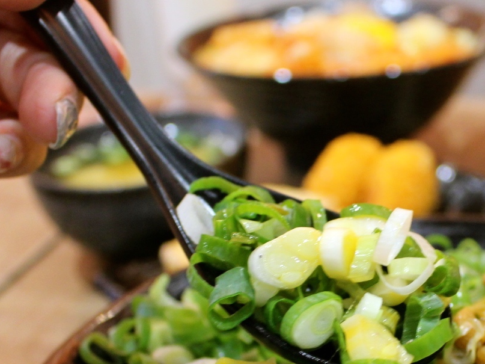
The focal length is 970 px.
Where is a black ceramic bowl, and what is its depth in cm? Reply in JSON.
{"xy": [127, 206], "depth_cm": 40.4}
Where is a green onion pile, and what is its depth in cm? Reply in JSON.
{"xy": [326, 275], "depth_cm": 25.3}
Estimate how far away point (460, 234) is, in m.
0.338
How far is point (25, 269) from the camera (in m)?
0.428
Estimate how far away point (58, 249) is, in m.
0.446
